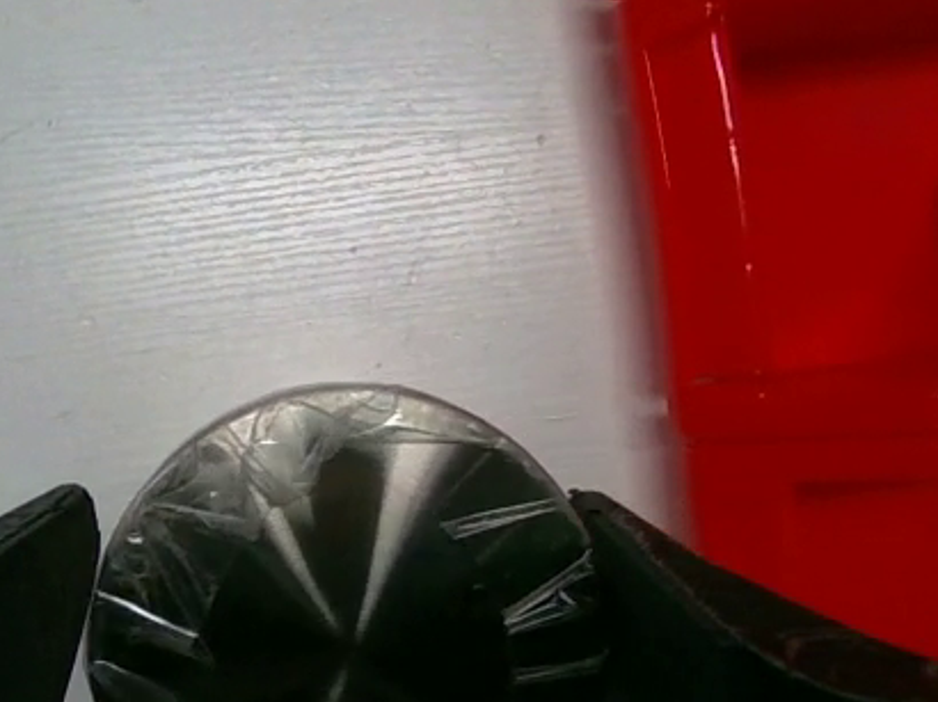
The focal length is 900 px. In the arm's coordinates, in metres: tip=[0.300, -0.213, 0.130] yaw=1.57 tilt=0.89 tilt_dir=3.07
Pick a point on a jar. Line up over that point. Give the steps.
Jar: at (342, 641)
Where the gripper would land: (325, 509)
Offset right in the image ~ 0.000 m
Offset up in the image ~ -0.012 m
Image right, in the arm's axes = (cos(yaw), sin(yaw)) = (cos(1.57), sin(1.57)) = (0.001, 1.000)
Image up, in the arm's axes = (-sin(yaw), cos(yaw)) = (-1.000, 0.001)
Move = offset right * image right + offset up * image up = 0.000 * (0.001, 1.000) + (-0.012) * (-1.000, 0.001) = (0.012, 0.000) m
New position = tip + move = (0.300, -0.213) + (0.012, 0.000) = (0.312, -0.213) m
Distance to move = sqrt(0.012**2 + 0.000**2) = 0.012 m
Lined up before the move (within 0.02 m)? 0.012 < 0.02, so yes
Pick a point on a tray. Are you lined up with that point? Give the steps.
Tray: at (833, 424)
Where the gripper would land: (325, 509)
Offset right in the image ~ 0.123 m
Offset up in the image ~ 0.013 m
Image right, in the arm's axes = (cos(yaw), sin(yaw)) = (cos(1.57), sin(1.57)) = (0.001, 1.000)
Image up, in the arm's axes = (-sin(yaw), cos(yaw)) = (-1.000, 0.001)
Move = offset right * image right + offset up * image up = 0.123 * (0.001, 1.000) + 0.013 * (-1.000, 0.001) = (-0.013, 0.123) m
New position = tip + move = (0.300, -0.213) + (-0.013, 0.123) = (0.287, -0.090) m
Distance to move = sqrt((-0.013)**2 + 0.123**2) = 0.124 m
Lined up (within 0.02 m)? 0.124 >= 0.02, so no
